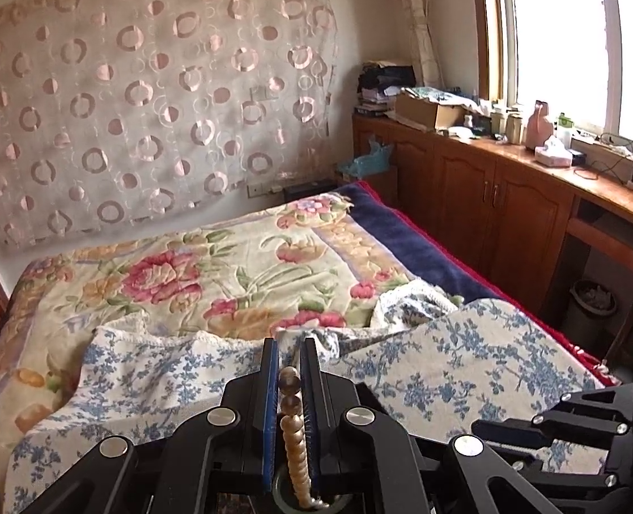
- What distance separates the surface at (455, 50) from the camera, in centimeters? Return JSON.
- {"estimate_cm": 169}
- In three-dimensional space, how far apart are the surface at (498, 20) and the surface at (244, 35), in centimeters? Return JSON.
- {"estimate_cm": 145}
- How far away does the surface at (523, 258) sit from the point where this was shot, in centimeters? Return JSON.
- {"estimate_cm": 131}
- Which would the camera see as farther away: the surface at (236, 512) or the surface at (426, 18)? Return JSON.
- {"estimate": "surface at (426, 18)"}
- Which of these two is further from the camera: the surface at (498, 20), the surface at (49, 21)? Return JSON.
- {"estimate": "surface at (498, 20)"}
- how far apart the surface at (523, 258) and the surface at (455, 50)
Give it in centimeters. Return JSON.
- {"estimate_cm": 128}
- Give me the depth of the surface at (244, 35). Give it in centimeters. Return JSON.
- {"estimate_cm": 165}
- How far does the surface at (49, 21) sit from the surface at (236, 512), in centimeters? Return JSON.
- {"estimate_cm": 216}
